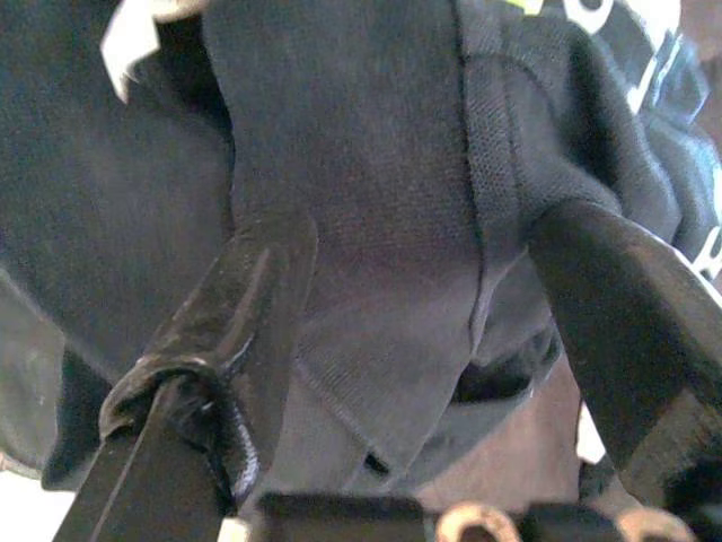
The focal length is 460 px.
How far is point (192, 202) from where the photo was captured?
11.1 centimetres

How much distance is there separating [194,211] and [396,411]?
76mm

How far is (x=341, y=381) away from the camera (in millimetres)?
118

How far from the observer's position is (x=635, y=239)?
7.3 cm

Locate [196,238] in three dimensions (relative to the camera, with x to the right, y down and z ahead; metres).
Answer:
(-0.040, -0.006, 0.112)

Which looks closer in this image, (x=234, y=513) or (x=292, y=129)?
(x=234, y=513)

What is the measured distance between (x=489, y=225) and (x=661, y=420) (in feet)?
0.166

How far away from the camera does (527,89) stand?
0.096m

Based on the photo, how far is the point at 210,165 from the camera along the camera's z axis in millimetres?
110

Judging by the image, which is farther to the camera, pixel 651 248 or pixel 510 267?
pixel 510 267

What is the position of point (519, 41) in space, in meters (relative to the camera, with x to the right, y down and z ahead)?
(0.033, -0.046, 0.093)

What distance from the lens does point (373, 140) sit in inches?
3.89

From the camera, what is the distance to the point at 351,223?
10.3 centimetres

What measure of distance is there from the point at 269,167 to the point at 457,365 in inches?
2.92

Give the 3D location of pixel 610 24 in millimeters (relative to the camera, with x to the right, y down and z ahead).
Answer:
(77, -74, 141)

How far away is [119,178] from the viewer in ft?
0.371

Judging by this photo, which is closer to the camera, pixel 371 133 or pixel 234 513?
pixel 234 513

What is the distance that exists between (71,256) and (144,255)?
17mm

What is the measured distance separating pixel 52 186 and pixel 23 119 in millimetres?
16

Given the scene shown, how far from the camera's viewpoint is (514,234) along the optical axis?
0.332 feet

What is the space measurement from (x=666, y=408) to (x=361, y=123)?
0.074 m
